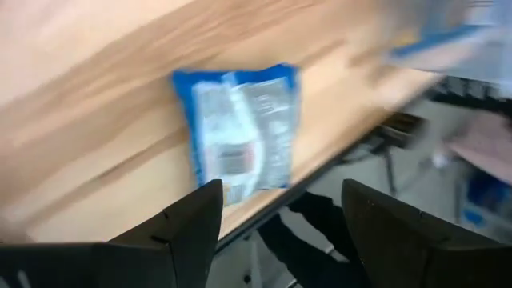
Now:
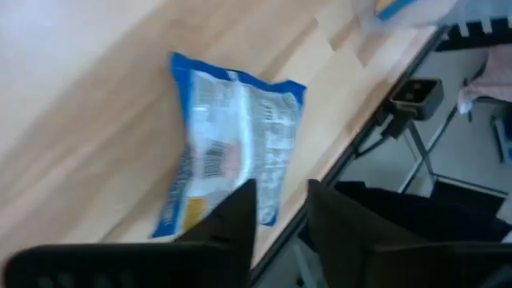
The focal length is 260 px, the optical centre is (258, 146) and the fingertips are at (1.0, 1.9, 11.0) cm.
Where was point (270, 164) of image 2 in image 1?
[276, 148]
